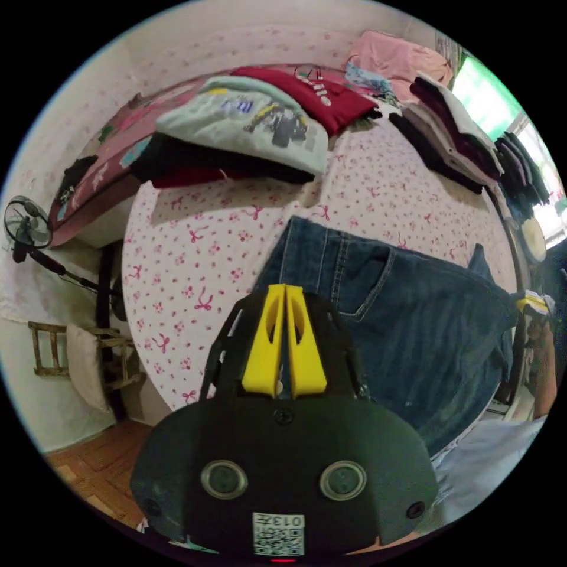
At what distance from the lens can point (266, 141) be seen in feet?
0.514

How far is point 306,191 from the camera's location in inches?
9.18

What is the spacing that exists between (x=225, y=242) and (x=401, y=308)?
262 millimetres

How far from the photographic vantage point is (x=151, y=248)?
213 mm

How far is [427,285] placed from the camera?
20.5cm

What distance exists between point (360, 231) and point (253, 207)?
0.537 ft

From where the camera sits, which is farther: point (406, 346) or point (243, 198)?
point (243, 198)

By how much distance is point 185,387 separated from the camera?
0.585ft

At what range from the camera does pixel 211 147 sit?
0.502 ft

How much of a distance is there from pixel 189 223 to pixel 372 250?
272 mm

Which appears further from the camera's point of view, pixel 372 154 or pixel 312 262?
pixel 372 154

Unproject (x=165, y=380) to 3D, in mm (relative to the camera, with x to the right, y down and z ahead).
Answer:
(-174, 132, 178)

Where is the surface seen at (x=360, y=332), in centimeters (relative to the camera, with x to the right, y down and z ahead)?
(9.2, 5.5, 19.2)

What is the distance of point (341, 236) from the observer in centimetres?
20.4

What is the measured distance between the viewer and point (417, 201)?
0.818 feet

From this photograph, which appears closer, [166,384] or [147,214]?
[166,384]

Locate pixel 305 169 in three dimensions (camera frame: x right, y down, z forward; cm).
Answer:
(2.5, -15.4, 18.5)

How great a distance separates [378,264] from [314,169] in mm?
154

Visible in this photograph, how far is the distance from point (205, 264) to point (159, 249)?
0.093m

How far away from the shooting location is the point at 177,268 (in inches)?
8.19

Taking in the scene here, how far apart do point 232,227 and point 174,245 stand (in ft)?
0.312
